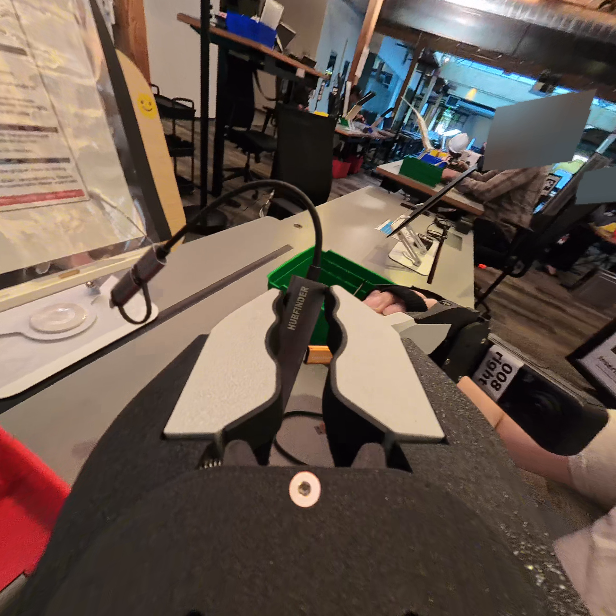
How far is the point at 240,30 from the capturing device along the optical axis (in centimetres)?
177.8

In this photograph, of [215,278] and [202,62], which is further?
[202,62]

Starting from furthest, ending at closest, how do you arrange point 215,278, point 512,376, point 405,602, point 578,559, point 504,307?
point 504,307
point 215,278
point 578,559
point 512,376
point 405,602

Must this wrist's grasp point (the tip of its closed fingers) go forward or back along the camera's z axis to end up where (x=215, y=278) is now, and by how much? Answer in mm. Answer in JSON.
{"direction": "forward", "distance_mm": 431}

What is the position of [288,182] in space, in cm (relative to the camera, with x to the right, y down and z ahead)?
(-10.5, -68.3, 140.1)

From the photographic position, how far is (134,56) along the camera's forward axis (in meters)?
2.081

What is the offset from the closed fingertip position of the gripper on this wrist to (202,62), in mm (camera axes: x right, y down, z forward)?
(-604, -1400, 1340)

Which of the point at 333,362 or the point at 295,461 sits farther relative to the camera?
the point at 295,461

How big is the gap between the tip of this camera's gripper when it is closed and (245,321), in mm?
51

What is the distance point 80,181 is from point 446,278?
1088 millimetres

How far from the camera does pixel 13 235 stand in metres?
0.249

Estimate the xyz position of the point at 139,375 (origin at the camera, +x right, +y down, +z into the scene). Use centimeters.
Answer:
(-24.0, 9.6, 36.8)

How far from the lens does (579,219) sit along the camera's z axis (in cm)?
162.6

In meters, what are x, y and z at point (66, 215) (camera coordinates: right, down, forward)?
(-0.262, -0.100, 0.281)

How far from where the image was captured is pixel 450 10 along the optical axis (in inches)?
174.70

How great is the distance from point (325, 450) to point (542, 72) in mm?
7411

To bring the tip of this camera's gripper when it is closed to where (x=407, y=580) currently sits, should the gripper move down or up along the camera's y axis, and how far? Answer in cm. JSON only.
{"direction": "down", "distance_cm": 5.0}

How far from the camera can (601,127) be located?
4704 mm

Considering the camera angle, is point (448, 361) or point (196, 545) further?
point (448, 361)

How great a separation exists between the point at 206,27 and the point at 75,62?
5.673 ft

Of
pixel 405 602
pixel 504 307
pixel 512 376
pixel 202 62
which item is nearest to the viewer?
pixel 405 602

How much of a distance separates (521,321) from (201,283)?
9.591ft

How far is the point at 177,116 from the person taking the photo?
195.3 cm

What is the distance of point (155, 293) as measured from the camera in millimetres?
493

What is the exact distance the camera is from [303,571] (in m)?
0.040

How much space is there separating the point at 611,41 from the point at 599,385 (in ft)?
19.600

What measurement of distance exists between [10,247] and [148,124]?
215mm
